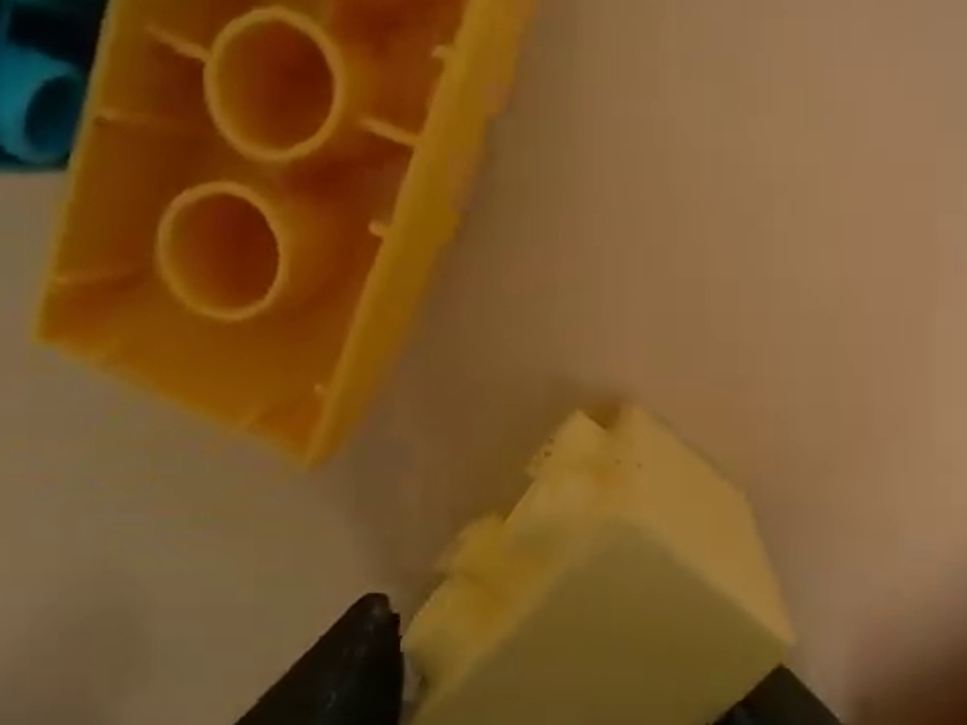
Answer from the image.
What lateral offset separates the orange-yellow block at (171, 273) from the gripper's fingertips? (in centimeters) 4 left
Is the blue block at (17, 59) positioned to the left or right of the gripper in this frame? left
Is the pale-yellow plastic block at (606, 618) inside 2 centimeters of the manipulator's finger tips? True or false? False
